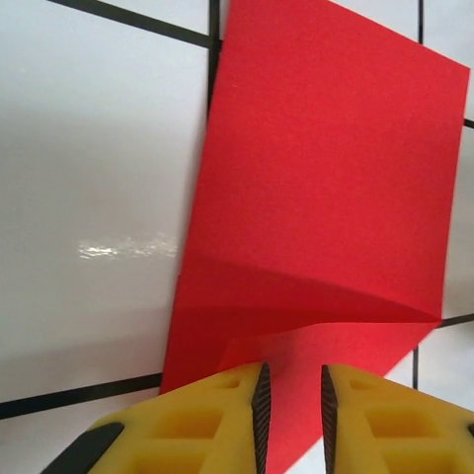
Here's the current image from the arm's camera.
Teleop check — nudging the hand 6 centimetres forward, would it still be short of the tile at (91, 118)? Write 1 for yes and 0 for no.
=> 0
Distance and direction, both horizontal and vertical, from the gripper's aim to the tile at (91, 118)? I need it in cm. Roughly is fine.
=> left by 5 centimetres; up by 6 centimetres
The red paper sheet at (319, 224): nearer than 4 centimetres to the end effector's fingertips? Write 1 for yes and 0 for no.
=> 0
